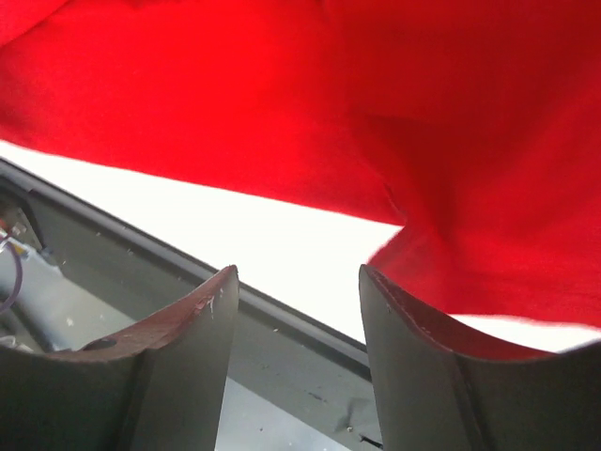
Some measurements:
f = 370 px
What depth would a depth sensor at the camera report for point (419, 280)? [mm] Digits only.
192
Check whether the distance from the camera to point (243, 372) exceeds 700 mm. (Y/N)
N.
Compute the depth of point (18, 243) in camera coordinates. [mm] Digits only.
468
